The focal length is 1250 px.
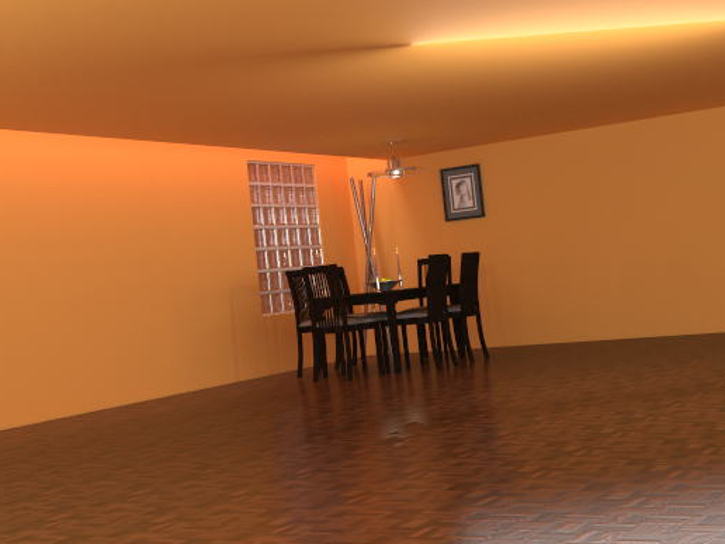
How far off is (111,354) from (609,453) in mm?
4604

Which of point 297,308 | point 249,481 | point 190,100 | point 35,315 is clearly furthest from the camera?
point 297,308

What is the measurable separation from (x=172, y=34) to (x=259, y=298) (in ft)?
16.5

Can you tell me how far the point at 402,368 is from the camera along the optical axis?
9.16m

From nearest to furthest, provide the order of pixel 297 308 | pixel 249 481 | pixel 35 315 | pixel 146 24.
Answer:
pixel 249 481 < pixel 146 24 < pixel 35 315 < pixel 297 308

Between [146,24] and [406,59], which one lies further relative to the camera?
[406,59]

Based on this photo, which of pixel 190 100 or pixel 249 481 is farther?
pixel 190 100

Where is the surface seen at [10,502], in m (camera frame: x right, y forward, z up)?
(-1.24, 4.33, -0.82)

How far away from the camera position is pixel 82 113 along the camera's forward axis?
660 cm

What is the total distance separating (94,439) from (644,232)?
541 cm

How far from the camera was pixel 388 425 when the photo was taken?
18.6 ft

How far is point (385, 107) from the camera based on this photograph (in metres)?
7.73

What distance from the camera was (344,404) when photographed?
6.87m

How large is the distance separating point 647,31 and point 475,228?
4.73 m

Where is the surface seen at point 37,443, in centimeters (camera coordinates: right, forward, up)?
(-166, 627, -88)

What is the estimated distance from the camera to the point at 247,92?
6541 mm

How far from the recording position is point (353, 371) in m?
9.36

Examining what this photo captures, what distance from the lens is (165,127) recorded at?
24.6 ft

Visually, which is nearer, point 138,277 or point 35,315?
point 35,315

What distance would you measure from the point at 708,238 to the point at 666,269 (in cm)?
40

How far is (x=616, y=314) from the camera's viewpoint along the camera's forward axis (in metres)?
10.3

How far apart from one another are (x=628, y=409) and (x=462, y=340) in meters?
4.30

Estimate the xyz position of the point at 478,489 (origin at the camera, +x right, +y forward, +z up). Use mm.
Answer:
(342, 3785, -649)
